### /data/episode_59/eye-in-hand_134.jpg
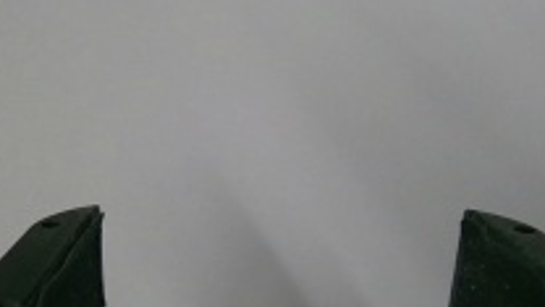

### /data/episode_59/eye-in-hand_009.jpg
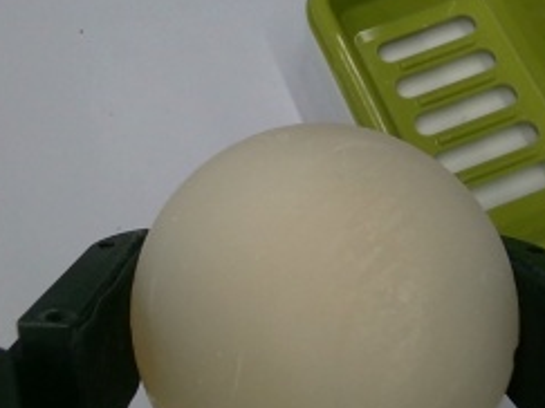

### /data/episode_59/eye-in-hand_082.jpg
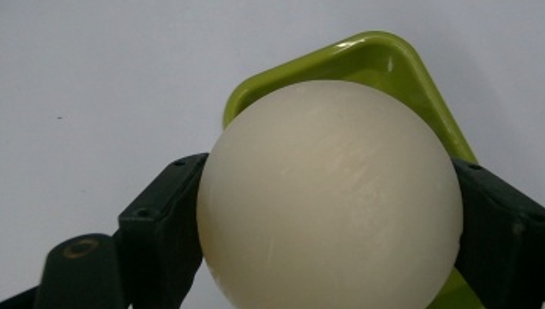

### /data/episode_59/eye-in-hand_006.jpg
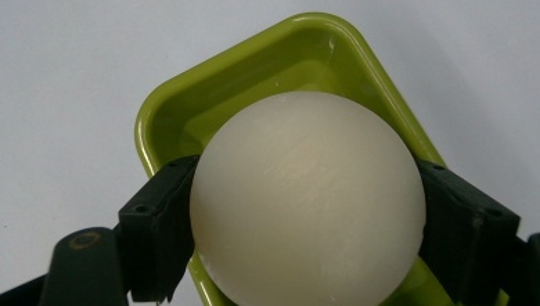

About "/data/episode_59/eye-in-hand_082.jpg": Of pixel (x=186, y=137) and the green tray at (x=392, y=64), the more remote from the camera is pixel (x=186, y=137).
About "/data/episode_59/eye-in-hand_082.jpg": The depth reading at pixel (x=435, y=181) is 7.3 cm.
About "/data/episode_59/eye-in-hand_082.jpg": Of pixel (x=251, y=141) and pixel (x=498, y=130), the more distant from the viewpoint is pixel (x=498, y=130).
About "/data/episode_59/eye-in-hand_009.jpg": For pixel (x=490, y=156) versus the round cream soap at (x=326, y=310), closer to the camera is the round cream soap at (x=326, y=310).
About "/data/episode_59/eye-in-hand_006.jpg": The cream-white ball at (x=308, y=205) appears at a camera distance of 6.9 cm.
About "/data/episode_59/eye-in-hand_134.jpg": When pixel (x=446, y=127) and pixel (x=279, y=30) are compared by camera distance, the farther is pixel (x=279, y=30).
